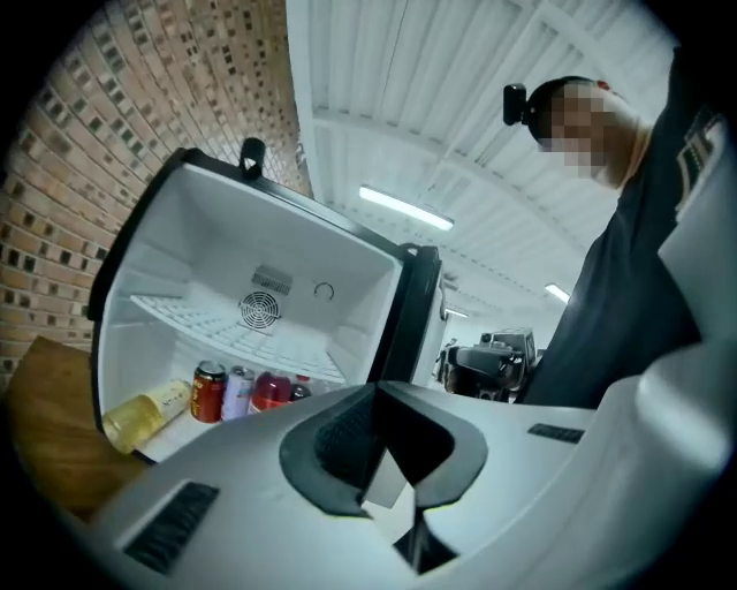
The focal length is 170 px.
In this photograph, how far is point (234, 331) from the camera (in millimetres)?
311

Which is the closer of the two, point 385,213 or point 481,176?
point 481,176

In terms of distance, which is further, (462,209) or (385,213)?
(385,213)

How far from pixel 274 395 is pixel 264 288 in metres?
0.239

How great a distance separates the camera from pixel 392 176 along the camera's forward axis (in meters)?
1.952

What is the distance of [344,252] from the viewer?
0.294m

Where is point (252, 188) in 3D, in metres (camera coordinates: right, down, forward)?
(-0.166, -0.149, 0.196)

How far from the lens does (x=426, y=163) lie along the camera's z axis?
1.577 meters

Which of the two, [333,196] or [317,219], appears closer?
[317,219]

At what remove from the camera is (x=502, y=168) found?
1.234m

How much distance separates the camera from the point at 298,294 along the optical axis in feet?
1.340

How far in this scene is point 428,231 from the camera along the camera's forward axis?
2680 millimetres

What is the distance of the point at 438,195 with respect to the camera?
192.9 cm

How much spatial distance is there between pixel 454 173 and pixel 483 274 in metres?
2.353

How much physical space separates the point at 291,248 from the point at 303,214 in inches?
5.26

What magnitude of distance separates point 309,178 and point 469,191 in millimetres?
1921

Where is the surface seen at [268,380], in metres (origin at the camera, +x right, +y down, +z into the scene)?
(-0.178, 0.154, 0.262)

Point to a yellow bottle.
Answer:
(144, 418)

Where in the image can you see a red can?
(209, 393)
